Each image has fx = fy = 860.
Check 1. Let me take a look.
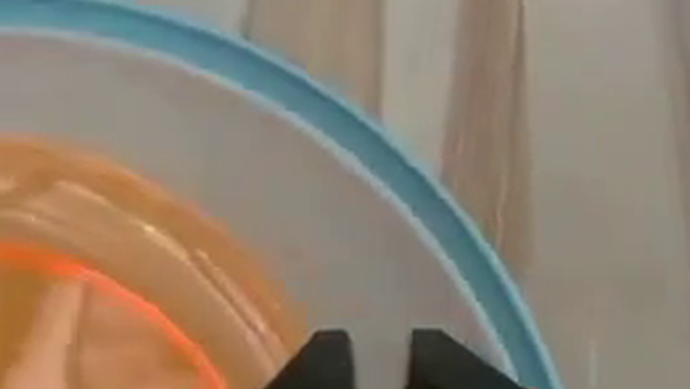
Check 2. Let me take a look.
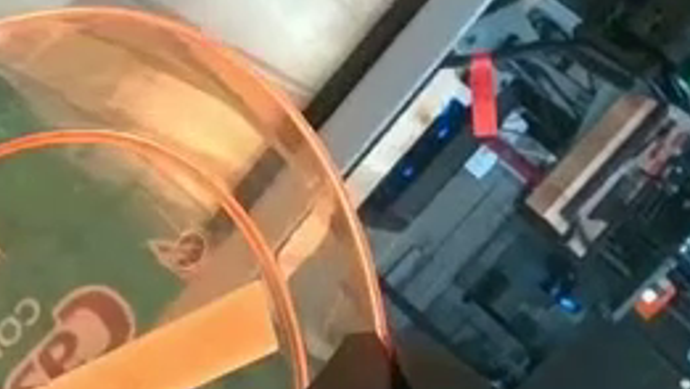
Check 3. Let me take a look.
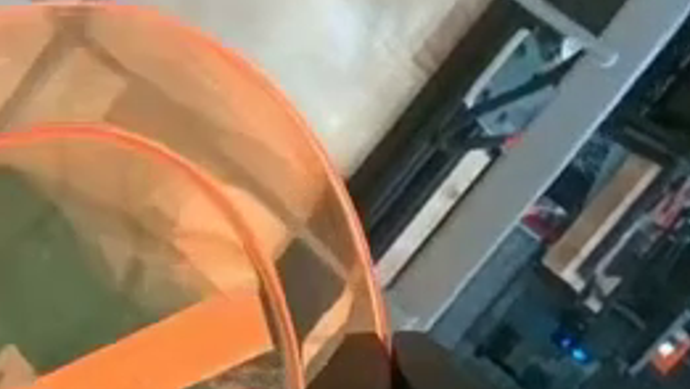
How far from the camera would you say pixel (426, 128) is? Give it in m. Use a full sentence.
In this image, the depth of pixel (426, 128) is roughly 0.469 metres.

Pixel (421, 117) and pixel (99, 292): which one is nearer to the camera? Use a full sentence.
Between pixel (421, 117) and pixel (99, 292), the one closer to the camera is pixel (99, 292).

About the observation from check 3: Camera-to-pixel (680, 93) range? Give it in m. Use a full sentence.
The distance between the lens and pixel (680, 93) is 0.420 metres.

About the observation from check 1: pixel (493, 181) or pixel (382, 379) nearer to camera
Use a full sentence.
Of pixel (493, 181) and pixel (382, 379), the one in front from the camera's view is pixel (382, 379).

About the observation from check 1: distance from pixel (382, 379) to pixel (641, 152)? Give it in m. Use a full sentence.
Measured in 3D, the distance from pixel (382, 379) to pixel (641, 152) is 0.107 metres.

